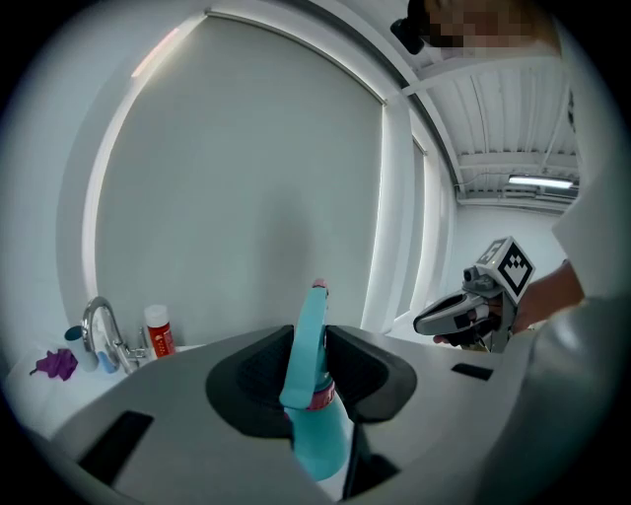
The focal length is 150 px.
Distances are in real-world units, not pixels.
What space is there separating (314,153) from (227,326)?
0.912 m

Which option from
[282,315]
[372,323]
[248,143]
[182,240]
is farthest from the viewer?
[372,323]

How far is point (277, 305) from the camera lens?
2.225ft

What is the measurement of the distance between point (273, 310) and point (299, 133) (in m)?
0.863

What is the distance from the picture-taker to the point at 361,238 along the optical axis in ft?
3.136

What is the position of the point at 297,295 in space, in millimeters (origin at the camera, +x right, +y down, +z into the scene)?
(-87, 216, 736)

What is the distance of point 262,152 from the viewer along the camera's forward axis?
537mm

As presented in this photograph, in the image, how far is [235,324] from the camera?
0.569 metres

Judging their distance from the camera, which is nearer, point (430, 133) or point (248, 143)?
point (248, 143)

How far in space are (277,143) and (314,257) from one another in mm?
571

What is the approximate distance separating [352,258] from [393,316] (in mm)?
649

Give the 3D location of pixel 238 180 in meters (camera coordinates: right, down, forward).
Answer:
(-0.295, -0.279, 0.506)

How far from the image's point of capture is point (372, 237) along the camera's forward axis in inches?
40.22

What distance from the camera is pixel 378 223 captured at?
1037 millimetres

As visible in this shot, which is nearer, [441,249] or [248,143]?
[248,143]

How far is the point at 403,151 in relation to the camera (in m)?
0.889

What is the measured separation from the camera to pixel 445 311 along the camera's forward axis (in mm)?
159

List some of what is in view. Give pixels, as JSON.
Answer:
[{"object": "bottle", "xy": [315, 415]}]
